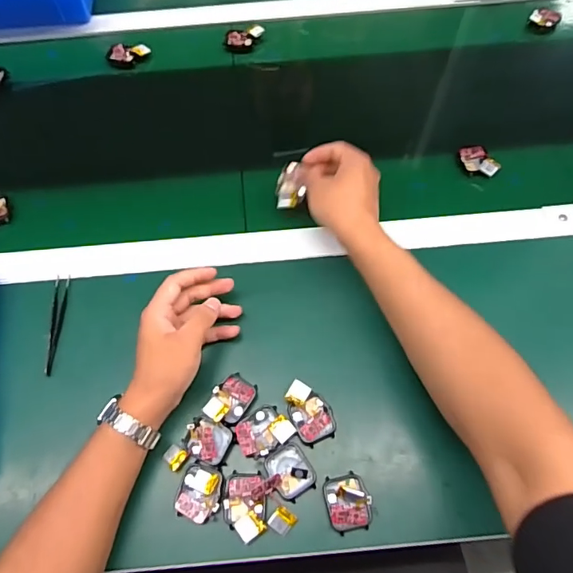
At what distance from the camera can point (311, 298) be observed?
511 mm

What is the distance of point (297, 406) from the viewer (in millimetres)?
442

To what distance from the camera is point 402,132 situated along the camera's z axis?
119.7cm

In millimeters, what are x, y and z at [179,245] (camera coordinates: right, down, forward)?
(-131, -50, 558)

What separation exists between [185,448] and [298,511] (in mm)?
120

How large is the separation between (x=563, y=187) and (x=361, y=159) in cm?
26.5

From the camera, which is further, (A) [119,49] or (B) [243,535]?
(A) [119,49]

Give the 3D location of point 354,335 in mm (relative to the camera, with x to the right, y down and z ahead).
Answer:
(73, 53, 496)

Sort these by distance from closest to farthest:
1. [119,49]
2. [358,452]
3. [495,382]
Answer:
[495,382] < [358,452] < [119,49]

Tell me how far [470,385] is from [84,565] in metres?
0.339

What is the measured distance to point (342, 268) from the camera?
1.676ft

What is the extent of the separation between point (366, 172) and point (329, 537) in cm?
34.6

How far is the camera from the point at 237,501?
405 millimetres

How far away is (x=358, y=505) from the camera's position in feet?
1.301

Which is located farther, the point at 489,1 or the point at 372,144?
the point at 372,144

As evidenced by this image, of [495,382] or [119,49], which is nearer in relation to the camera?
[495,382]

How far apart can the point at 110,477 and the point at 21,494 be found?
0.365 feet

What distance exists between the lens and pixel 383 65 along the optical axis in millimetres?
1155

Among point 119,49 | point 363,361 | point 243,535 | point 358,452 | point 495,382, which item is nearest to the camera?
point 495,382

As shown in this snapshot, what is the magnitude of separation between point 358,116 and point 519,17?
0.538 meters

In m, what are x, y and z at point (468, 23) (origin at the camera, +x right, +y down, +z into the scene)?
(0.299, -0.431, 0.779)

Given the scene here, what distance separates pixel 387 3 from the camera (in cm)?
75.6

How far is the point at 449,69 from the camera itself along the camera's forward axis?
0.849 m
